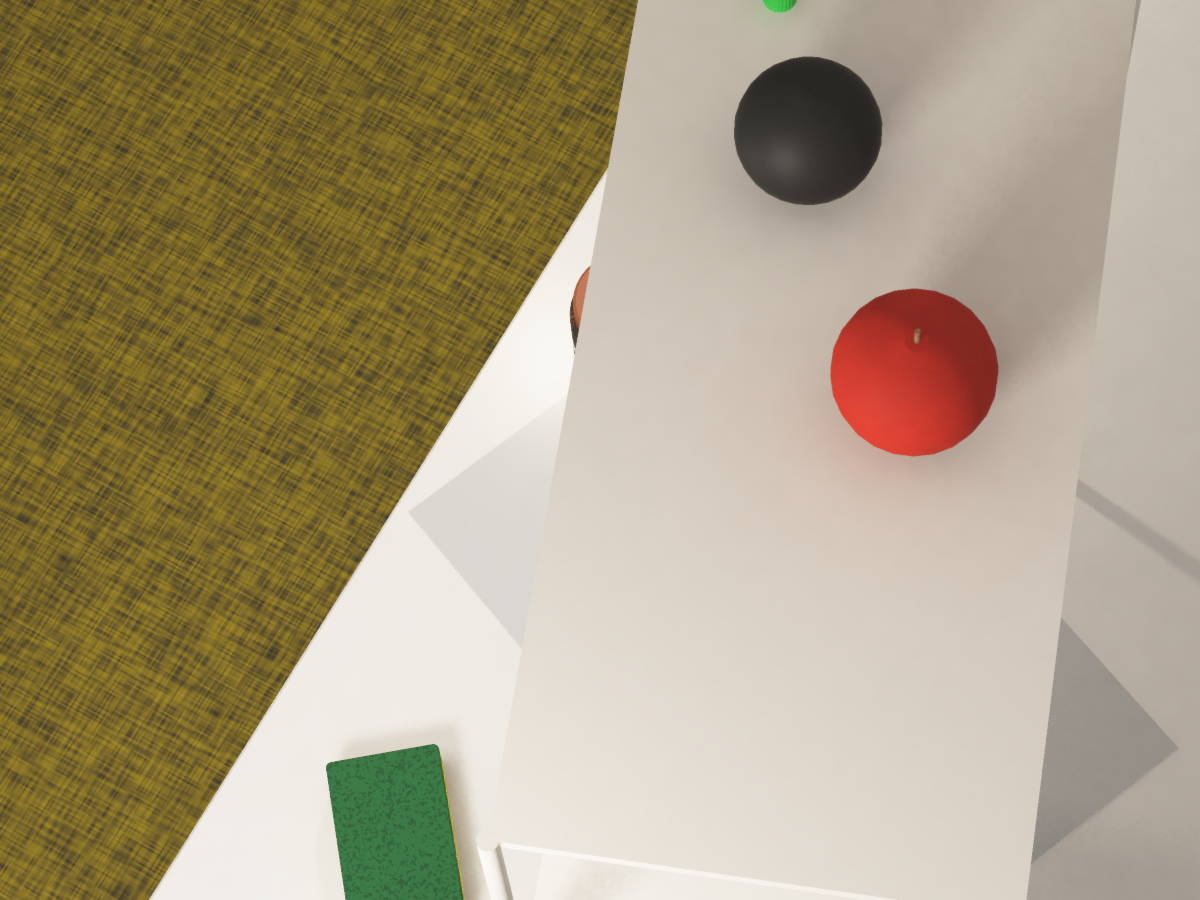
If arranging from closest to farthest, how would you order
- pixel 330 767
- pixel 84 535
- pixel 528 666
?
pixel 528 666 < pixel 330 767 < pixel 84 535

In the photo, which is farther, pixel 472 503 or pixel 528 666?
pixel 472 503

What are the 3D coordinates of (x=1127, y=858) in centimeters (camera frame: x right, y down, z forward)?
(32.5, 25.2, 227.5)

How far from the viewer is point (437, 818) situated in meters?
2.267

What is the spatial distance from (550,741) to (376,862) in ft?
2.263

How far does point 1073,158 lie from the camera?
1.686 meters

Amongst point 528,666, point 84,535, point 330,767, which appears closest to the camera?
point 528,666

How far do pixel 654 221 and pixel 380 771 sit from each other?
689mm

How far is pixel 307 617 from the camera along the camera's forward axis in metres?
3.022

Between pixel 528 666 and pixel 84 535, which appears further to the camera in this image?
pixel 84 535

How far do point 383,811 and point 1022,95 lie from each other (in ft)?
2.504

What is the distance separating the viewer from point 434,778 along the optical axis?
227.7 cm

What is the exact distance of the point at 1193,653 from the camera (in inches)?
91.49

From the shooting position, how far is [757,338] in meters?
1.658

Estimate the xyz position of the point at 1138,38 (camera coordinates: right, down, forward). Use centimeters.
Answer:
(36.3, -27.8, 249.1)

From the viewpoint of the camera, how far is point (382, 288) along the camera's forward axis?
313.2 centimetres

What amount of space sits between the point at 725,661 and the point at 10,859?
1471 mm

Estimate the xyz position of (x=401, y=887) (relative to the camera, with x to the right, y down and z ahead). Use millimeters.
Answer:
(-121, 267, 2252)

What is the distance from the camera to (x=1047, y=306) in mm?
1658

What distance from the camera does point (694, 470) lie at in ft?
5.366

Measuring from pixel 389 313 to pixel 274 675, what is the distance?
1.093 ft

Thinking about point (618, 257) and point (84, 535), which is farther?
point (84, 535)

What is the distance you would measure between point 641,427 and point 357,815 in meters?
0.689
